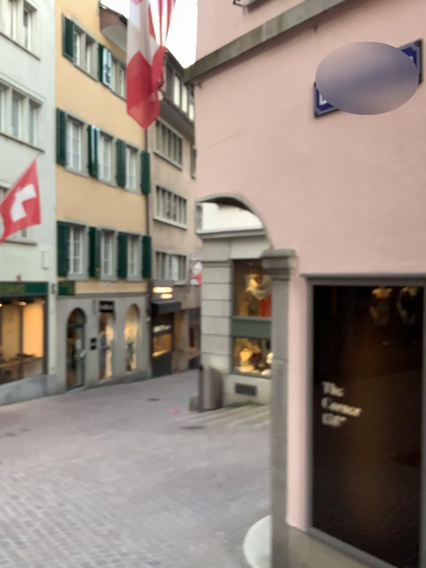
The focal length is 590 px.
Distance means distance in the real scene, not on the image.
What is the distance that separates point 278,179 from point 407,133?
1.01 meters

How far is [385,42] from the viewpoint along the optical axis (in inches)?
124

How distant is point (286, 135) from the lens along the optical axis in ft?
12.4

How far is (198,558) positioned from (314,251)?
246 centimetres

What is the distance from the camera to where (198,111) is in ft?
15.5

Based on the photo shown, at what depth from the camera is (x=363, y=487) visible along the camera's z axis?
326 cm

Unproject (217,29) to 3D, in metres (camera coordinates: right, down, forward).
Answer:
(0.04, -1.89, 4.45)

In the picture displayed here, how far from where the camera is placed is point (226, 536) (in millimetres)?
4743

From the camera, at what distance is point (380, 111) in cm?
318

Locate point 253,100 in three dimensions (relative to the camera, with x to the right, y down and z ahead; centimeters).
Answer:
(28, -125, 407)

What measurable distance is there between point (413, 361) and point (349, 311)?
1.62 ft

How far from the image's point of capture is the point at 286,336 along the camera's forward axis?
3.76 metres

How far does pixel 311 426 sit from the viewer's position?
366cm

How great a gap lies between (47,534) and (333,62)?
160 inches

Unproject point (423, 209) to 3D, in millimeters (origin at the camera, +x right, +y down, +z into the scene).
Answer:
(1038, -364, 2947)

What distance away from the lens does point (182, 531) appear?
15.9 feet

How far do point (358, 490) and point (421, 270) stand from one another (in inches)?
50.5
